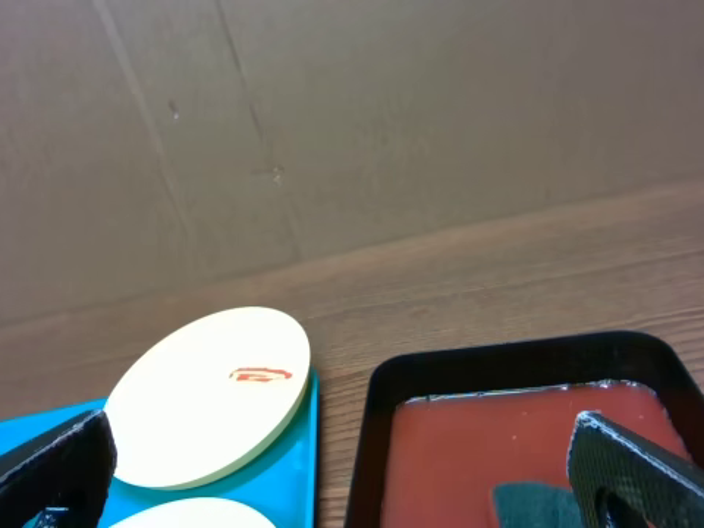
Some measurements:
Input: Need the closer of point (552, 351) and point (556, 68) to the camera.
Output: point (552, 351)
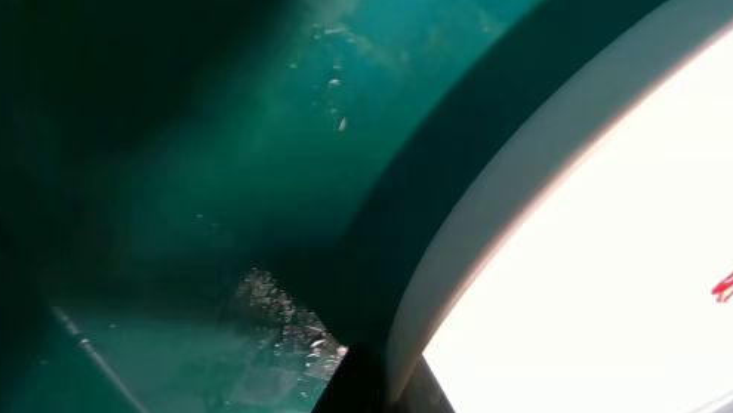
Input: Need the closer of point (363, 404) and point (246, 350) to the camera.
Output: point (363, 404)
